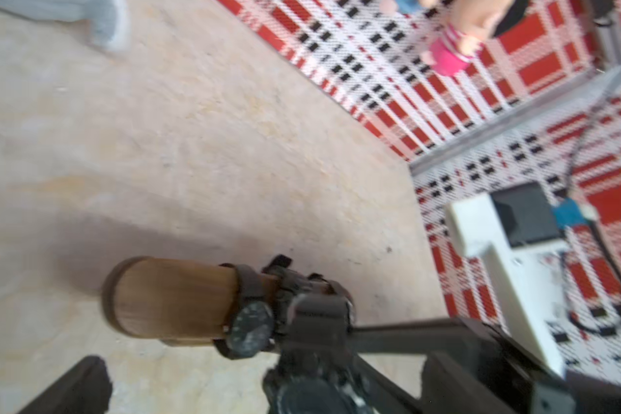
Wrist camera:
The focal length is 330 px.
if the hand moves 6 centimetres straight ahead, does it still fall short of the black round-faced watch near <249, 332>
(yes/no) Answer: Yes
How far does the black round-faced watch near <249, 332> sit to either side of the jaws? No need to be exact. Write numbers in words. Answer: Left: one centimetre
